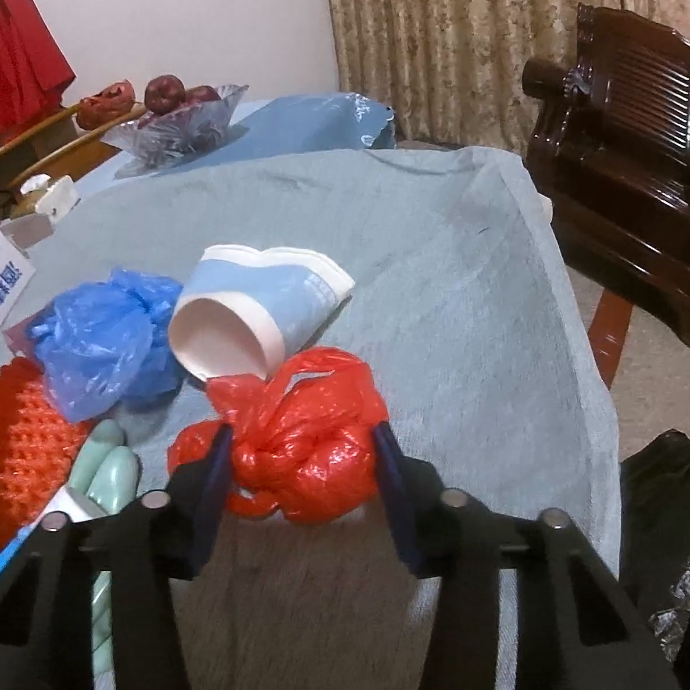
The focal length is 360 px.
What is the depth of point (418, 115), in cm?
176.9
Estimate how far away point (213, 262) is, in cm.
18.1
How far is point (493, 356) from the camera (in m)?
0.149
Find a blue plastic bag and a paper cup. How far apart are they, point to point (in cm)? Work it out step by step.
Blue plastic bag: pixel (101, 348), depth ≈ 13.4 cm
Paper cup: pixel (250, 306), depth ≈ 13.6 cm
Gap in the image plane ≈ 6.7 cm
Depth gap = 13.6 - 13.4 = 0.2 cm
Total distance = √(gap in the image plane² + depth gap²) = √(6.7² + 0.2²) = 6.7 cm
